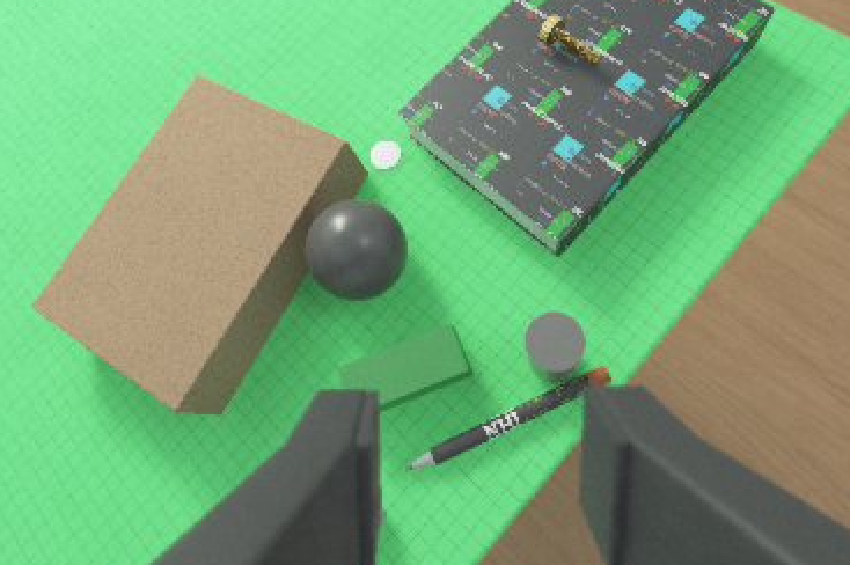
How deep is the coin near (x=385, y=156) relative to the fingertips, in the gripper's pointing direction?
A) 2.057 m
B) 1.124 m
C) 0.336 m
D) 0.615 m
C
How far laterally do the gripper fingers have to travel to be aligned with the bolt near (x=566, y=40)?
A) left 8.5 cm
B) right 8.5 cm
B
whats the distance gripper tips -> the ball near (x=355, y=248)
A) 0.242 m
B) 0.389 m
A
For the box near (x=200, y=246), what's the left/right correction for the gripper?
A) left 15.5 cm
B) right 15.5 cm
A
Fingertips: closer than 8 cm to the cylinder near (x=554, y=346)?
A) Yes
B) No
B
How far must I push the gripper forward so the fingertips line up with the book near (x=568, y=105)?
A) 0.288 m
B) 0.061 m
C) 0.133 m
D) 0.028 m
A
